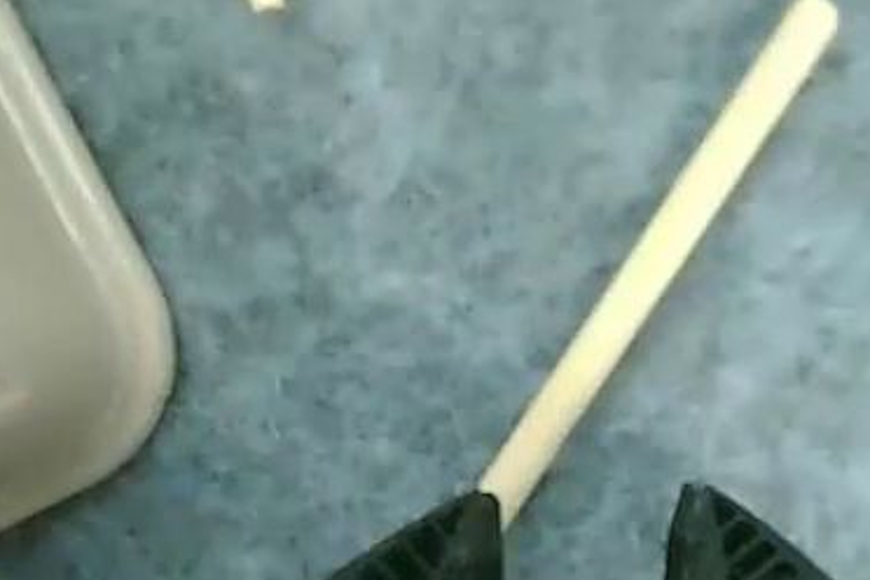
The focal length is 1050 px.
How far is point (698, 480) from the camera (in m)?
0.127
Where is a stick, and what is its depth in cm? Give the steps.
Pixel: (798, 43)
Edge pixels: (498, 497), (826, 1)
Span in the image = sqrt((826 - 498)**2 + (497 - 1)**2) = 595 px
Actual span ~ 6.9 cm
Distance from the camera = focal length * actual span / span in the image = 1050 * 6.9 / 595 = 12.2 cm
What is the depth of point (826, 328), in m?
0.123
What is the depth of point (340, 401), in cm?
13.3
